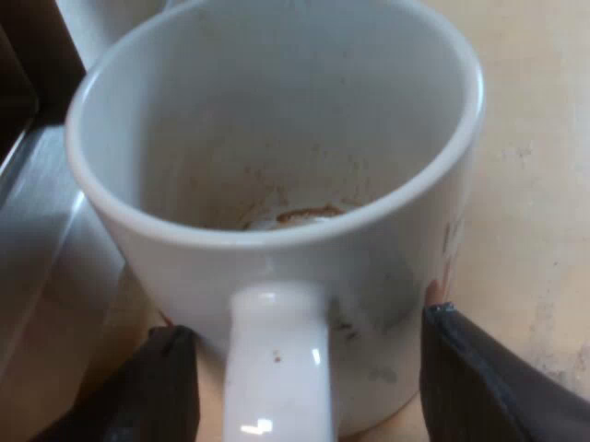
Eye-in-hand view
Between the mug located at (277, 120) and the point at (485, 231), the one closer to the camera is the mug located at (277, 120).
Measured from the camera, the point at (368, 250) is 9.5 cm away.
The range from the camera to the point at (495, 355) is 9.3 cm.
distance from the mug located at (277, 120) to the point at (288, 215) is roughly 3.8 cm
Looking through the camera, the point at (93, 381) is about 17.9 cm away.
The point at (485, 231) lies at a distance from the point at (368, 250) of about 12.1 cm.
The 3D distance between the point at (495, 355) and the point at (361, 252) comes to 2.7 cm.
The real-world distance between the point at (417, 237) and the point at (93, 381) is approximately 12.4 cm.
